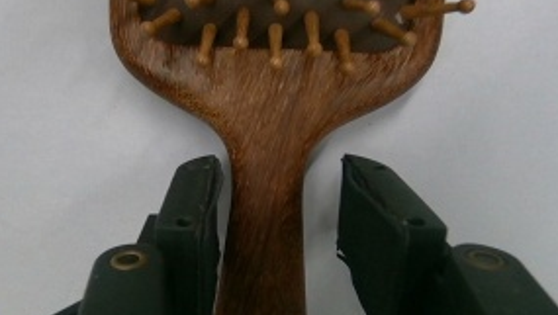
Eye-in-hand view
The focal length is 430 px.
> Camera-to-point at (77, 282) range, in millimetres? Roughly is fine.
about 108 millimeters
> Depth estimate for the hairbrush at (265, 108), please. [millimetres] Roughly is fine.
about 87 millimeters
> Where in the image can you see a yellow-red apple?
I can't answer that: there isn't a yellow-red apple in the photo.
